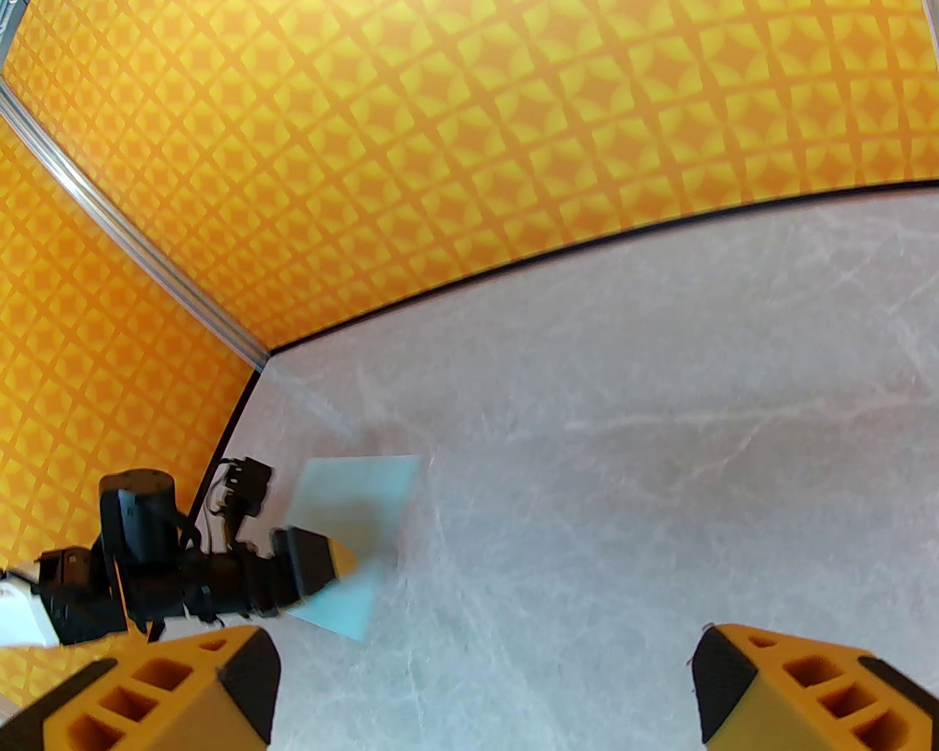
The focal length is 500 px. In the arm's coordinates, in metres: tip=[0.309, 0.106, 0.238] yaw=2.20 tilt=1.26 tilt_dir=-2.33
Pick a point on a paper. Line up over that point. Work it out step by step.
Paper: at (350, 499)
Going straight down, the gripper lands at: (666, 701)
Gap right in the image ≈ -0.288 m
Gap up in the image ≈ 0.240 m
Image right, in the arm's axes = (cos(yaw), sin(yaw)) = (cos(2.20), sin(2.20)) = (-0.589, 0.808)
Image up, in the arm's axes = (-sin(yaw), cos(yaw)) = (-0.808, -0.589)
Move = gap right × image right + gap up × image up = -0.288 × (-0.589, 0.808) + 0.240 × (-0.808, -0.589) = (-0.024, -0.374) m
Target = tip + move = (0.309, 0.106) + (-0.024, -0.374) = (0.285, -0.268) m
Length of the move = √((-0.024)² + (-0.374)²) = 0.375 m
Lined up before moving (within 0.02 m)? 0.375 ≥ 0.02, so no
